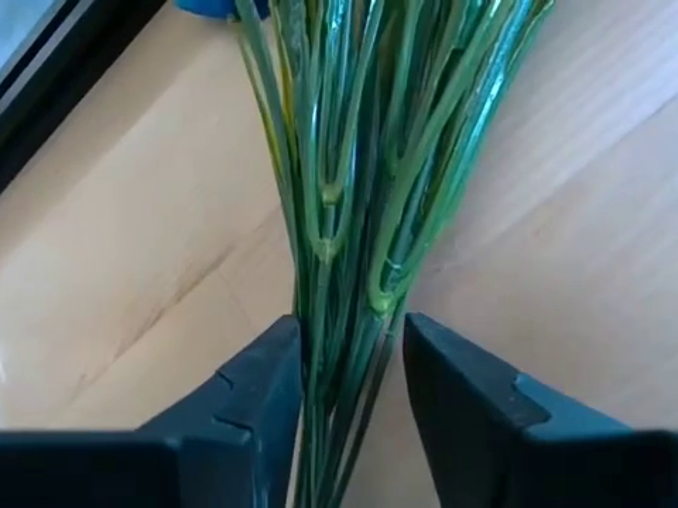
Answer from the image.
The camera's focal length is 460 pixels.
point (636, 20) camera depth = 4.3 in.
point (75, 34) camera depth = 6.8 in.
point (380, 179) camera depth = 4.2 in.
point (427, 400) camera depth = 3.8 in.
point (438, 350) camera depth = 3.4 in.
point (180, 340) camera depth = 6.0 in.
